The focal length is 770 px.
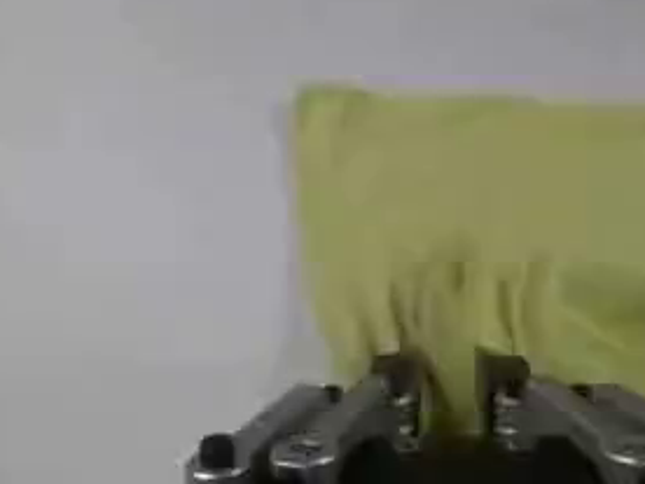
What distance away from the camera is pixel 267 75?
481mm

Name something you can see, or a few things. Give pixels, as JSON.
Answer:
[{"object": "fabric", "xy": [452, 351]}]

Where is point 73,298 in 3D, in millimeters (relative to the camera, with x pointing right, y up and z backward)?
(-97, -21, -317)

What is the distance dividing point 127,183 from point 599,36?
0.366 metres

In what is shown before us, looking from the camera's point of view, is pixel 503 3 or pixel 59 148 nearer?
pixel 59 148

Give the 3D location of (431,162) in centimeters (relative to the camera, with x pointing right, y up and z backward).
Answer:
(5.7, 4.2, -39.7)

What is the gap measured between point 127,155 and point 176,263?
9.3 cm

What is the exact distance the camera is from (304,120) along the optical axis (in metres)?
0.419

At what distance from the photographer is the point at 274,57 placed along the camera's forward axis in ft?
1.652

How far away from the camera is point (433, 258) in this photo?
330 mm

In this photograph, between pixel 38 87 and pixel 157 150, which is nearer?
pixel 157 150

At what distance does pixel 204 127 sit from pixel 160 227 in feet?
0.306

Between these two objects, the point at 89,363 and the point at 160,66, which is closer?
the point at 89,363

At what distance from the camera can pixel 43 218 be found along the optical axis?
14.14 inches

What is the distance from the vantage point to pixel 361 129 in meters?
0.420

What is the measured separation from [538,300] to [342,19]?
321mm

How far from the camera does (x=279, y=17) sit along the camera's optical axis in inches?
21.85

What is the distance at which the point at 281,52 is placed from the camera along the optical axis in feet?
1.664
